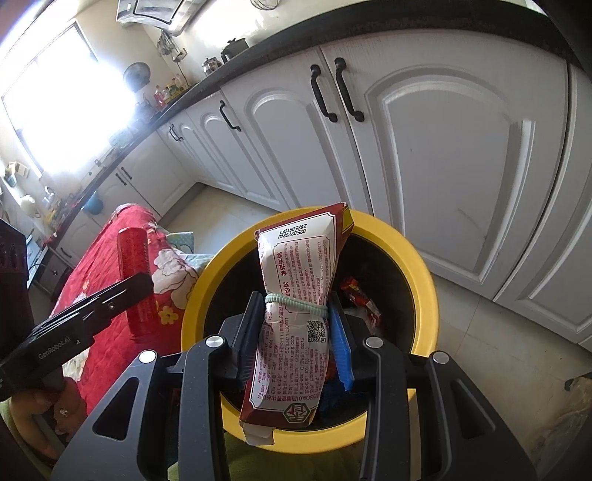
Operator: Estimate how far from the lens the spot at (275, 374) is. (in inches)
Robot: 3.6 inches
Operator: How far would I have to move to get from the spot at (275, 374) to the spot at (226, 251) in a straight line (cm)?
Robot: 22.0 centimeters
